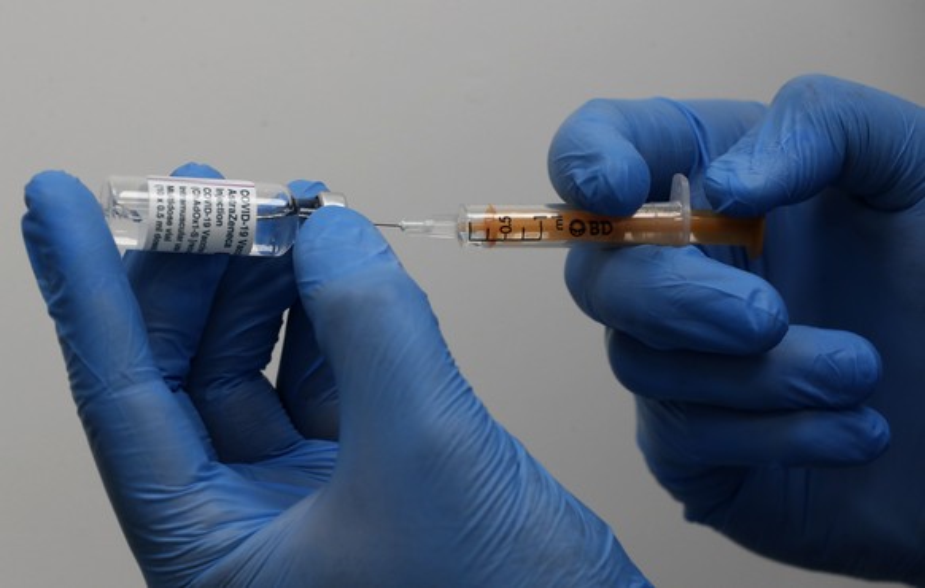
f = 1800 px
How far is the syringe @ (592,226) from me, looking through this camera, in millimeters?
434 mm.
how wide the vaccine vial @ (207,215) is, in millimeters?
16 mm.
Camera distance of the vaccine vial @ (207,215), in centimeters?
39.9 cm.
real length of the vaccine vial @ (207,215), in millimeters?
53 mm.
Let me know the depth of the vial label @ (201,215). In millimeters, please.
399 mm.
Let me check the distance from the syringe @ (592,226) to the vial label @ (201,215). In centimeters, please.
9.6 cm.
